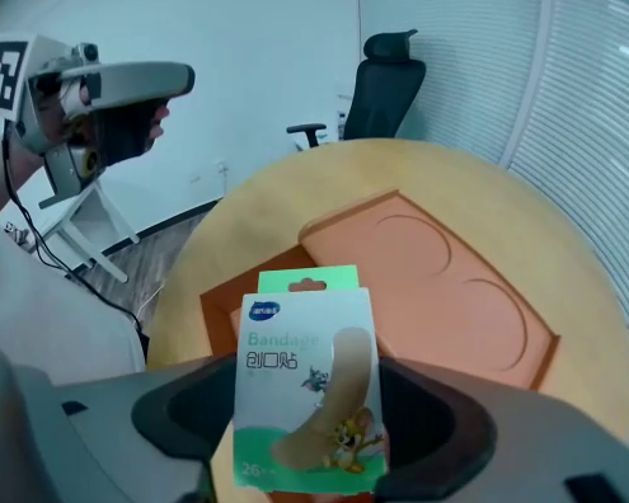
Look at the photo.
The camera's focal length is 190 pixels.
Check which of pixel x=325, y=233 and pixel x=411, y=268 is farther from the camera. Pixel x=325, y=233
Check which of pixel x=379, y=203 and pixel x=266, y=210 is farther from the camera. Pixel x=266, y=210
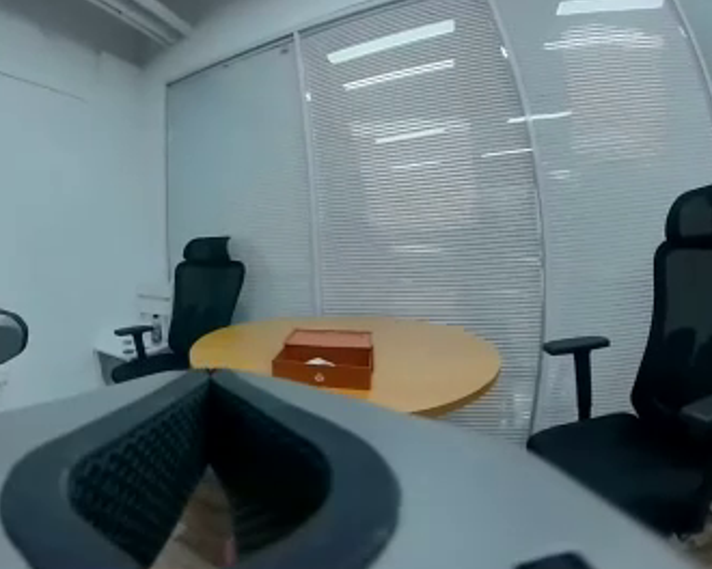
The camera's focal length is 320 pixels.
Check which of pixel x=141, y=37 and pixel x=503, y=117 is farther from the camera. Pixel x=141, y=37
Check which of pixel x=234, y=259 and pixel x=508, y=65 is farther from the camera. Pixel x=234, y=259
